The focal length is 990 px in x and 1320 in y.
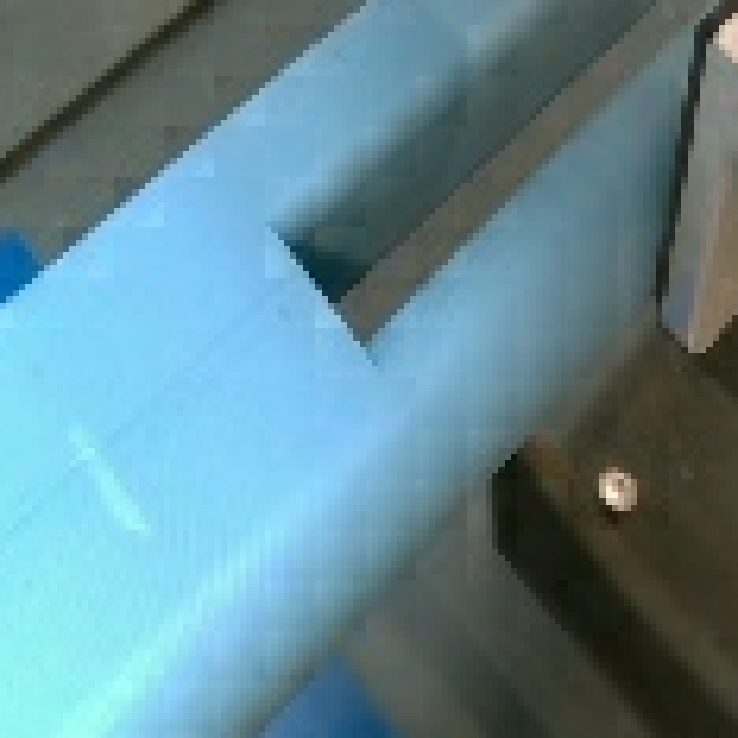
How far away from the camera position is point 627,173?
13.3 cm

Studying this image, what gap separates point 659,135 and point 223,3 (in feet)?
1.01

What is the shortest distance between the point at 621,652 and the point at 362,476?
0.526 ft

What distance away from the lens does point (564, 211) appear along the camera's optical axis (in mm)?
131

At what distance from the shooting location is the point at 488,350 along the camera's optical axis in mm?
126

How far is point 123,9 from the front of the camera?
0.39 metres

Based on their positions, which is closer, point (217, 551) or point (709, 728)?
point (217, 551)

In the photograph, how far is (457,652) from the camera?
0.953 ft

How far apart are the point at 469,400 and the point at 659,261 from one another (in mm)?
32

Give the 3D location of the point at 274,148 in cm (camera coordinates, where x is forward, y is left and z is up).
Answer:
(13.9, 1.3, 2.3)

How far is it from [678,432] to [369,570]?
0.659 ft

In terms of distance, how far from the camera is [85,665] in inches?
4.33

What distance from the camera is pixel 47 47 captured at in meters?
0.39

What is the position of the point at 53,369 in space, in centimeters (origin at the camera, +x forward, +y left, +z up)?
(12.5, 3.8, 0.0)

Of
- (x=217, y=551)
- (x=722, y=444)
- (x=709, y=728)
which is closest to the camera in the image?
(x=217, y=551)

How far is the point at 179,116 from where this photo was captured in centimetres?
39.0

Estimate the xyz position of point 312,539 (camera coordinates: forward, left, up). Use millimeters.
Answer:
(118, 6, -15)

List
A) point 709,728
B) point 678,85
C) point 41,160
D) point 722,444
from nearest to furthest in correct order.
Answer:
point 678,85
point 709,728
point 722,444
point 41,160

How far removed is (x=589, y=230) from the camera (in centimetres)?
13.0

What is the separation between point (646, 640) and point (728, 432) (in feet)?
0.26

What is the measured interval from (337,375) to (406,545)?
18 mm

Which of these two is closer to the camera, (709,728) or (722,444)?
(709,728)

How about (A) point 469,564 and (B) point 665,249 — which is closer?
(B) point 665,249
